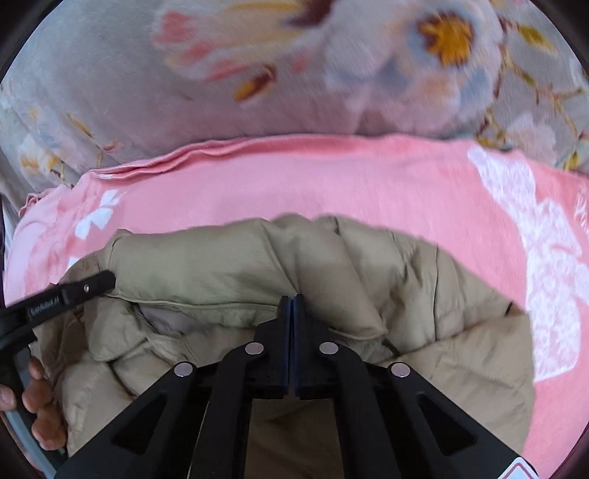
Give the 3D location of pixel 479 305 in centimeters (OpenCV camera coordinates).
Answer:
(10.8, 3.4, 9.9)

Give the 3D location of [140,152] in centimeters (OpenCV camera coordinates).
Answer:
(-23.4, -14.3, 26.4)

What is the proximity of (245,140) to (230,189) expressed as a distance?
7.4cm

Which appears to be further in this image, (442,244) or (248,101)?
(248,101)

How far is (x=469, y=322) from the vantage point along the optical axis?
0.318ft

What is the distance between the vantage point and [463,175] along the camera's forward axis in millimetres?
193

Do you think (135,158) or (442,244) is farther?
(135,158)

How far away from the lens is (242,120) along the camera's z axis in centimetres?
21.8

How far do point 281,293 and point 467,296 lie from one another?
4.20 inches

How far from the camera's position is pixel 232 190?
0.218 m

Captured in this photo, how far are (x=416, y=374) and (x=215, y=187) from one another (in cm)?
23.6

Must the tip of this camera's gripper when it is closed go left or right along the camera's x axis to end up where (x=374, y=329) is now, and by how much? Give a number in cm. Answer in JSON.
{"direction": "right", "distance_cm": 3.3}

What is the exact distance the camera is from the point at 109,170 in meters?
0.273

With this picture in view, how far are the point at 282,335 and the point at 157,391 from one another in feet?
0.169

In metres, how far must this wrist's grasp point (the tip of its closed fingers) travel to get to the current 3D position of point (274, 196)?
0.112

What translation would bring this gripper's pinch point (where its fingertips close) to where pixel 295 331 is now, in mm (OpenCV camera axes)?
(-1, -3, -43)

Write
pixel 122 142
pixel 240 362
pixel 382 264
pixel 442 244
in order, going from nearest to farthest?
pixel 240 362
pixel 382 264
pixel 442 244
pixel 122 142

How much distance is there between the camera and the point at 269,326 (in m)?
0.088

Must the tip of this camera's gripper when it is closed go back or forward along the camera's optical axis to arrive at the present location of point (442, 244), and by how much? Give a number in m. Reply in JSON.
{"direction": "forward", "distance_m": 0.024}

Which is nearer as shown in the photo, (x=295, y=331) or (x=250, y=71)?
(x=295, y=331)

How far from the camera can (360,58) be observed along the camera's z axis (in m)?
0.140

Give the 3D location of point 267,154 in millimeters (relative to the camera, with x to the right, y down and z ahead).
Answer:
(-33, -105, 244)

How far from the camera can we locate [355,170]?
205 millimetres

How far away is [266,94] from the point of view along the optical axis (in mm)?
184

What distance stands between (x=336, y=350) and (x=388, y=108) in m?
0.238

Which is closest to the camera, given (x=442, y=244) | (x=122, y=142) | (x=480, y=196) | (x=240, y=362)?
(x=240, y=362)

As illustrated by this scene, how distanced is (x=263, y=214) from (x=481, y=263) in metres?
0.191
